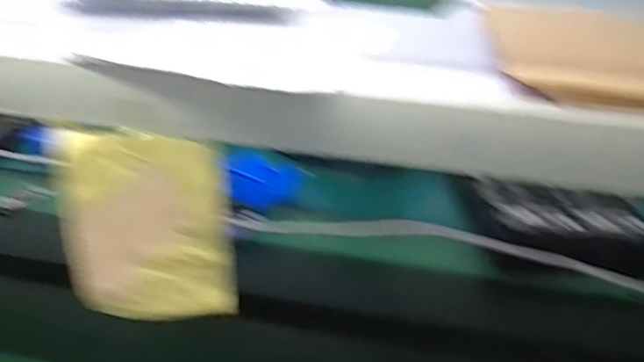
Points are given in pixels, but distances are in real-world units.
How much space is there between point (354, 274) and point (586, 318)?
0.541 meters

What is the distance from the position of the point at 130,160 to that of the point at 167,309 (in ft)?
0.481

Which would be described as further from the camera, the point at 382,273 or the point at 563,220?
the point at 382,273

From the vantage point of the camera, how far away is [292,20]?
1.882 feet

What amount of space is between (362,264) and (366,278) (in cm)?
3.8

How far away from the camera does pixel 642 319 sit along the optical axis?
114.1cm

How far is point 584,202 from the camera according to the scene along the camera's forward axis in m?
1.209

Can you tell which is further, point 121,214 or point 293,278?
point 293,278

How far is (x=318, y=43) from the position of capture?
0.511m

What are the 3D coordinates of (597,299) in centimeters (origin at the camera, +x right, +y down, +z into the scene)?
(61.3, 26.2, 122.3)

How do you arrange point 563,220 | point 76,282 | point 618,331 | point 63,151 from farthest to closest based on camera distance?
point 618,331
point 563,220
point 76,282
point 63,151

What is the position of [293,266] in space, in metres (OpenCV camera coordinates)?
(-0.063, 0.190, 1.221)

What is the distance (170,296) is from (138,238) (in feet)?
0.209

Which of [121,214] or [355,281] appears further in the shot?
[355,281]

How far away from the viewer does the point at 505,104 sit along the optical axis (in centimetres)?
38.7

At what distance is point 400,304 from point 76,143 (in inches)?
37.26

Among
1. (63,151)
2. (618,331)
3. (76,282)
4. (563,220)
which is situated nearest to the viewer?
(63,151)

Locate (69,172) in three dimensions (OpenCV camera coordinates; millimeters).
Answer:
(-203, -7, 442)

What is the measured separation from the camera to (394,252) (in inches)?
46.29

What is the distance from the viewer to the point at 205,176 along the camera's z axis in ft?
1.405

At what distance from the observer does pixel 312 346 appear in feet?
2.706

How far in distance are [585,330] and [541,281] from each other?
8.49 inches

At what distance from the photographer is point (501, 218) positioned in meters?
1.066
